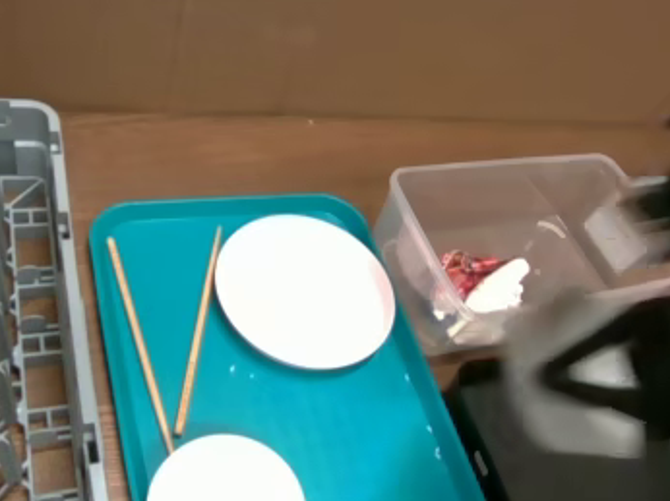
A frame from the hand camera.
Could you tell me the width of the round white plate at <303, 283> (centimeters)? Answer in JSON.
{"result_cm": 18.4}
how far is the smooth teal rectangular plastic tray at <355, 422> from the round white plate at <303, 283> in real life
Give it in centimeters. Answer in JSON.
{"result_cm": 15.5}
